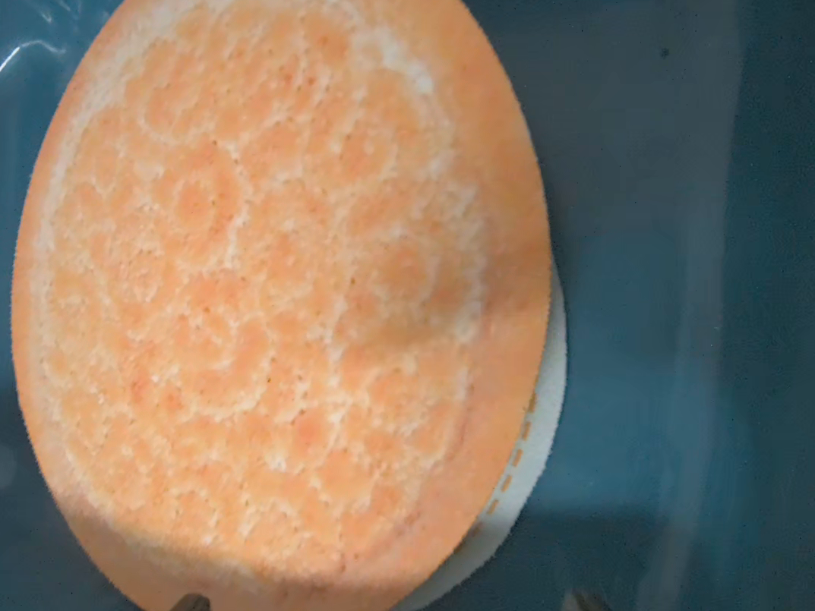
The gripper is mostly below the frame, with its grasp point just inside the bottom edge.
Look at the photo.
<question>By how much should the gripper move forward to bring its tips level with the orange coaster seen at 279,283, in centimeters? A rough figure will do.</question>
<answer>8 cm forward.</answer>
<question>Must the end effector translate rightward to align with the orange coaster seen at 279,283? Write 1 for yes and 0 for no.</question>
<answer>0</answer>
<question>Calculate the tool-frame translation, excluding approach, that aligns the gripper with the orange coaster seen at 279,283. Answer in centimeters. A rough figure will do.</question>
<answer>3 cm left; 3 cm up.</answer>
